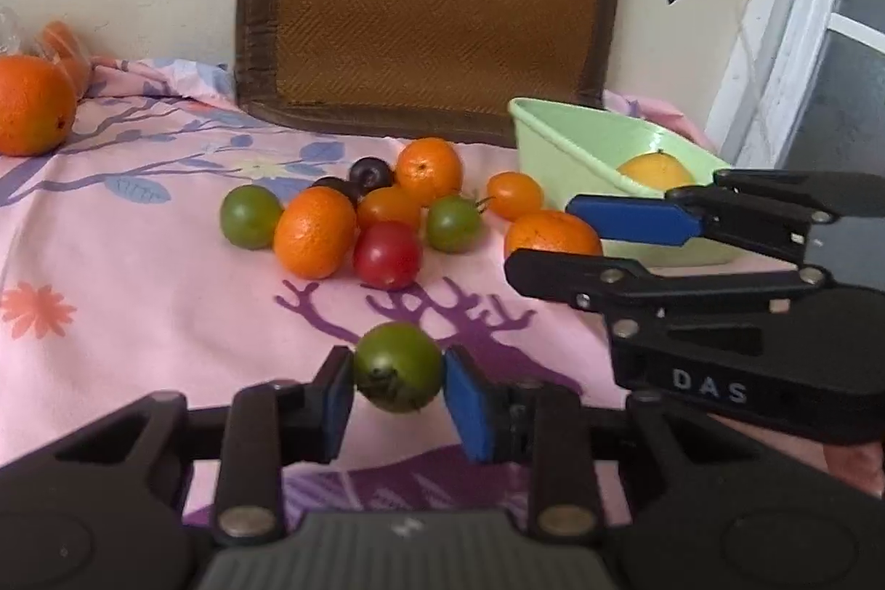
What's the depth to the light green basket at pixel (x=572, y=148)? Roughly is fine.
0.30 metres
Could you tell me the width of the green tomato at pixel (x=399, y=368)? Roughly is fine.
0.03 metres
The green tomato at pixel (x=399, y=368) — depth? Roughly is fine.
0.15 metres
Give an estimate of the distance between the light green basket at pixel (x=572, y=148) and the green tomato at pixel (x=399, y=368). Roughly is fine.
0.21 metres
